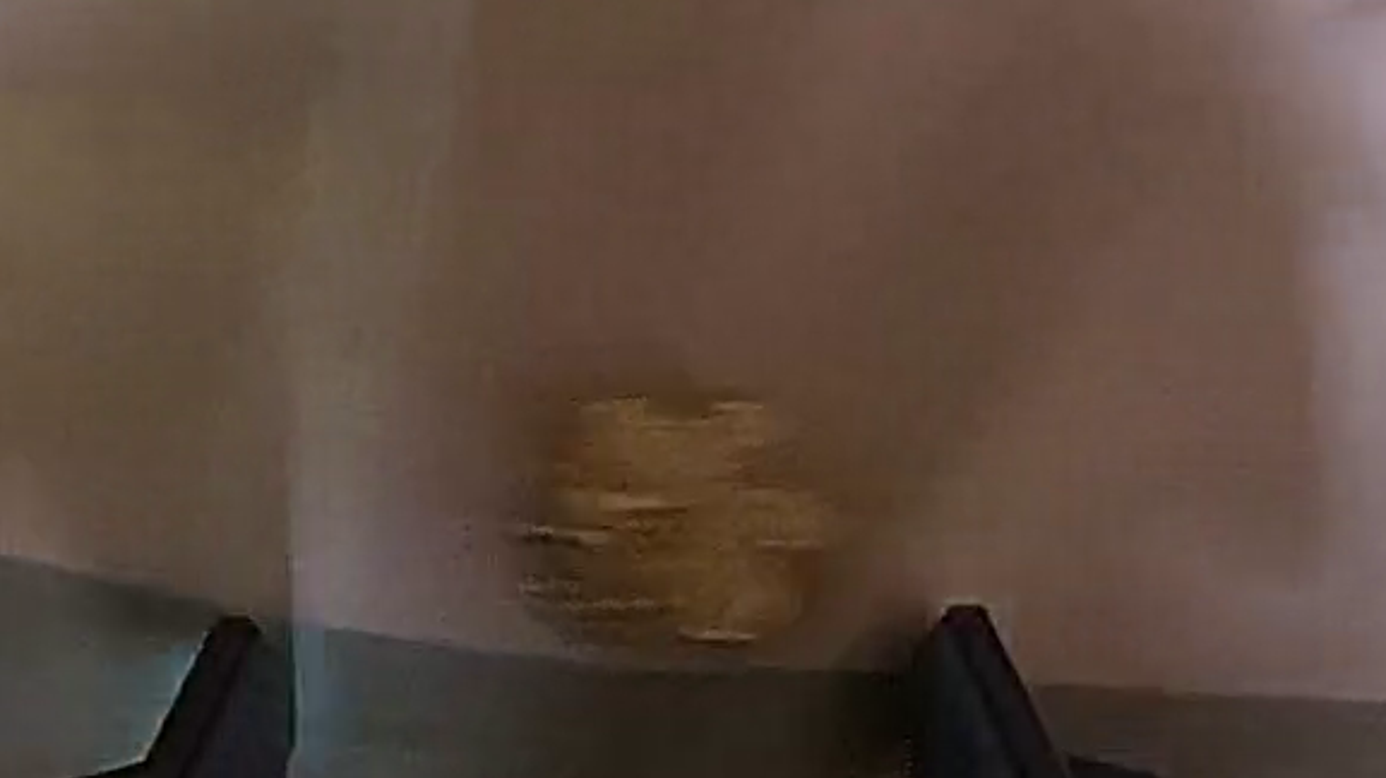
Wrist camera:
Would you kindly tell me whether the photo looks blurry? Yes, it does.
Tell me the width of the item near <676, 510> in the real world. Reply in plain English. Just about 1.1 in.
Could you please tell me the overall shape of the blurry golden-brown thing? It looks roughly round, with blurred, uneven edges.
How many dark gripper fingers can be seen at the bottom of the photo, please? Two gripper fingers.
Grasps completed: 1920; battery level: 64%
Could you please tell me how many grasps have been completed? 1920 grasps
